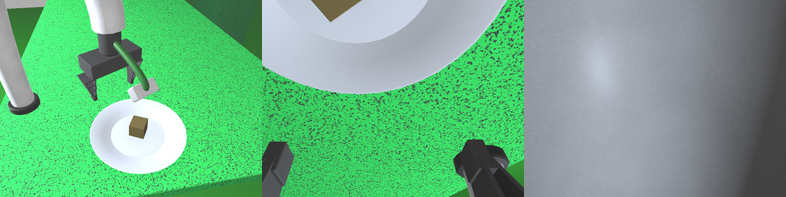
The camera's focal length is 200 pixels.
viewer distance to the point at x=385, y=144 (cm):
34
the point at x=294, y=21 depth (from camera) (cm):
18
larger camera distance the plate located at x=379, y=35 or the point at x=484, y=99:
point at x=484, y=99
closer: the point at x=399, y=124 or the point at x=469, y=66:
point at x=469, y=66
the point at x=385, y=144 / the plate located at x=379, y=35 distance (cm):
20
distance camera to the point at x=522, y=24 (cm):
20
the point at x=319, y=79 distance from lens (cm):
21
